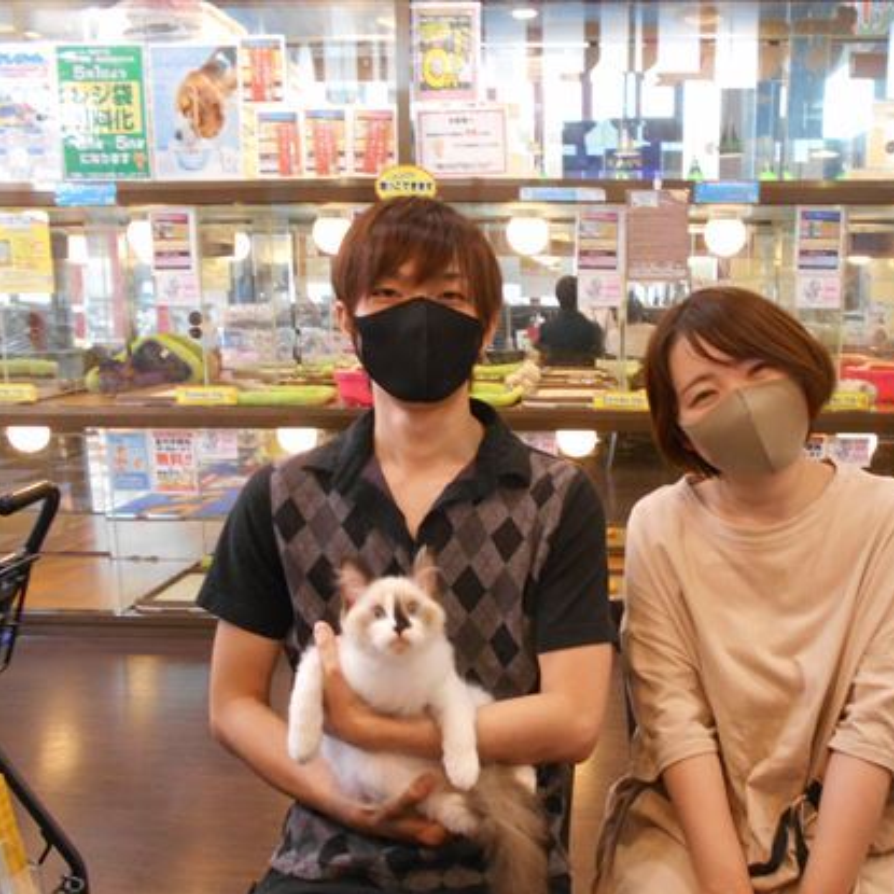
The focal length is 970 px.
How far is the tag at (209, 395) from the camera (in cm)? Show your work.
Edges: (173, 397), (238, 394)
Physical span ≈ 20.9 cm
Span in the image = √((238 - 173)² + (397 - 394)²) = 65 px
Depth = focal length × physical span / span in the image = 970 × 20.9 / 65 = 311.9 cm
